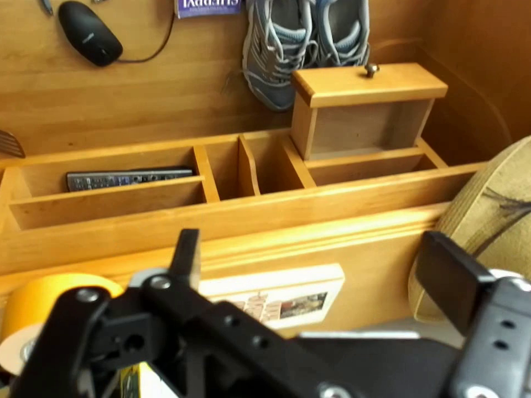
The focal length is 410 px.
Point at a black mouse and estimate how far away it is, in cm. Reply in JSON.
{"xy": [89, 33], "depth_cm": 60.0}
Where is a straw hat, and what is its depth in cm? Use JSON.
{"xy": [526, 221], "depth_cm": 44.6}
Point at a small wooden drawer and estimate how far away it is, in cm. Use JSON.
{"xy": [366, 85], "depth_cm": 56.8}
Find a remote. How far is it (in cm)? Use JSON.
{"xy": [128, 178], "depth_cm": 61.2}
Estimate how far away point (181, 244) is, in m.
0.142
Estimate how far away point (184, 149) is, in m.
0.632
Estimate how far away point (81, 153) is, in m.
0.615
